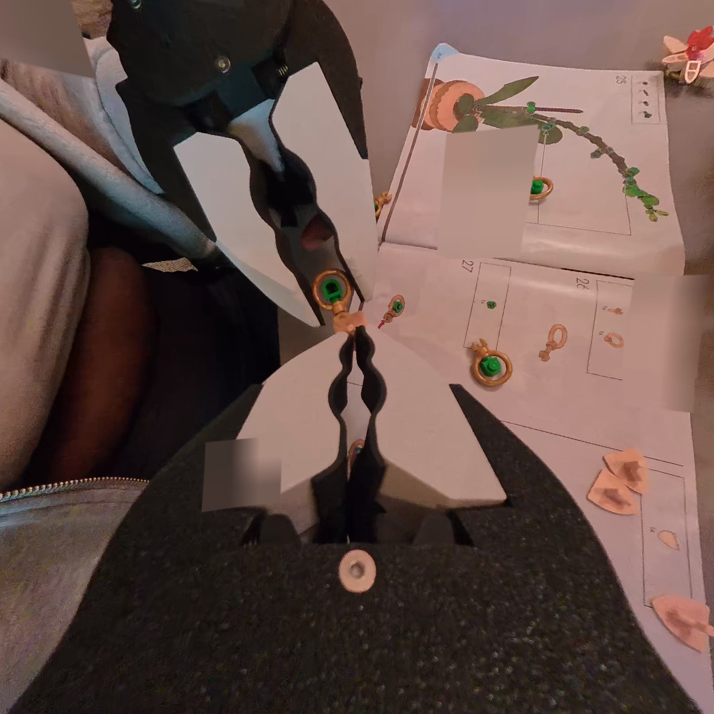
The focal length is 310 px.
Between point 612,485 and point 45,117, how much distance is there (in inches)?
14.62

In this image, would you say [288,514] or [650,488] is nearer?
[288,514]

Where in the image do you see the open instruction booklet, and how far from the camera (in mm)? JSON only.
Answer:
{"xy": [549, 388], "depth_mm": 160}

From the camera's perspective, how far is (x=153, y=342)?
0.765 ft

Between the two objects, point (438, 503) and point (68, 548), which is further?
point (68, 548)

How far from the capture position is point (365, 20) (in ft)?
1.017

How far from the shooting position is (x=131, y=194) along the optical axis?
22.4cm

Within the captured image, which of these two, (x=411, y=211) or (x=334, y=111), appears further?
(x=411, y=211)

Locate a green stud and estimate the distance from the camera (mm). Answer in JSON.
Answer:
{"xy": [491, 367], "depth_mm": 159}

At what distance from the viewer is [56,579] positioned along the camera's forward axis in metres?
0.153

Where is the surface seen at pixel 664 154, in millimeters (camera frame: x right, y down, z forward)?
(209, -137, 208)

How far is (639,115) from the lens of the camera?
22.3 cm

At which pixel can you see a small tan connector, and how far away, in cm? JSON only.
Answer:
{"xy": [350, 320], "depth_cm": 13.9}

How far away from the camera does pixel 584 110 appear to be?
0.759 feet

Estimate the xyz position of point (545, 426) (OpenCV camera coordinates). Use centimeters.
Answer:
(9.4, 3.5, 15.3)

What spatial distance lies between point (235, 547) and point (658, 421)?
19.2cm

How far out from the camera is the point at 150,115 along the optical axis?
12.8 centimetres

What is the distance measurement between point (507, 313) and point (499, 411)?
0.058 meters

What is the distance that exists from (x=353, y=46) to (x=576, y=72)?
7.80 inches

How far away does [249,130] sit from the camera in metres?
0.144
